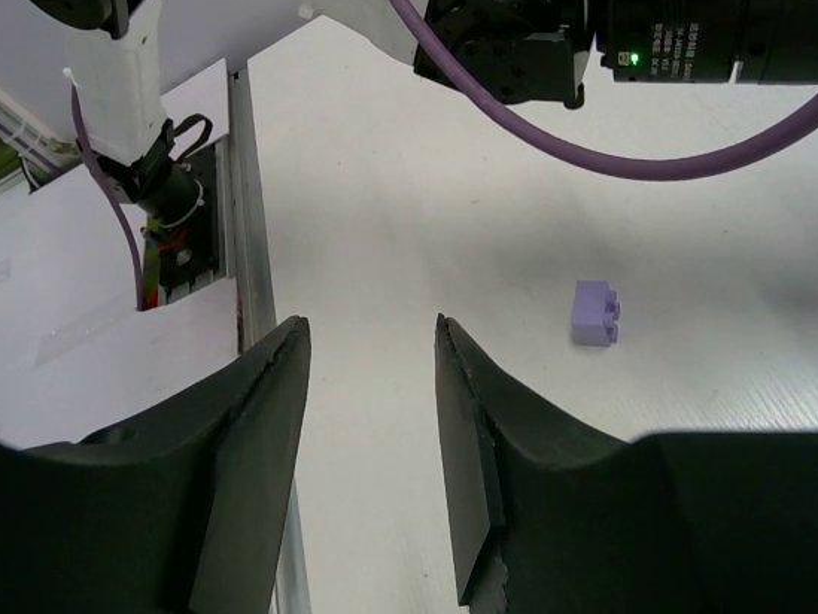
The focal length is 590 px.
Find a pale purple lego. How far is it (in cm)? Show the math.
Position in the image: (596, 309)
Edges: (593, 344), (597, 280)
Size in the image = √((597 - 593)² + (344 - 280)²) = 64 px
Physical size ≈ 4.1 cm
Depth = focal length · physical size / size in the image = 590 · 4.1 / 64 = 37.8 cm
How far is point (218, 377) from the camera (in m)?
0.101
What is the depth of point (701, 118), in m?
0.442
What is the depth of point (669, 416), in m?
0.339
